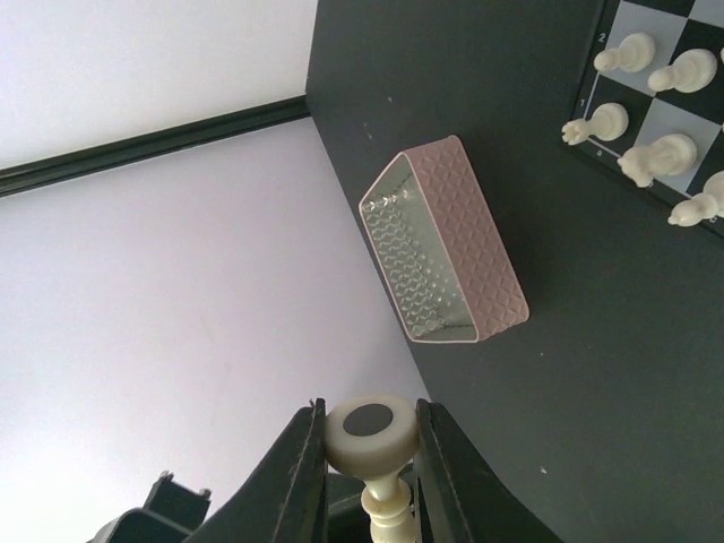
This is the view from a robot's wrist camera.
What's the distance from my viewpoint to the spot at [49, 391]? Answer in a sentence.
The range from the camera to the spot at [49, 391] is 64.6 centimetres.

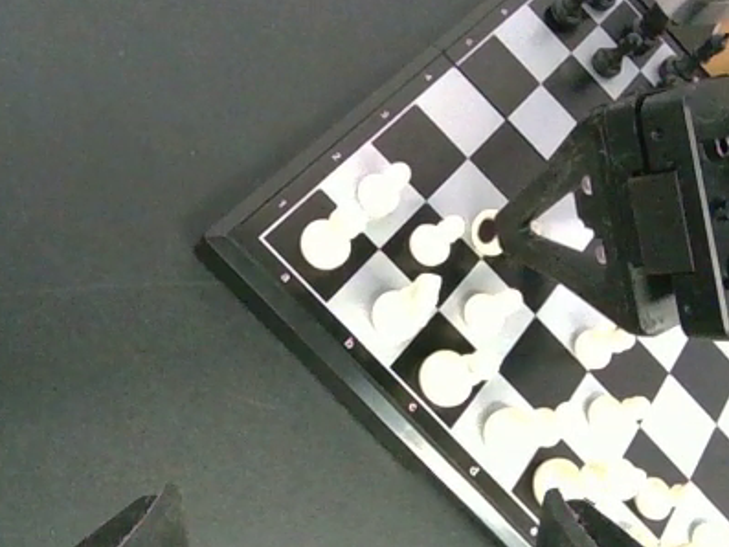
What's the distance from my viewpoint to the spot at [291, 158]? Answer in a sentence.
The range from the camera to the spot at [291, 158] is 28.3 centimetres.

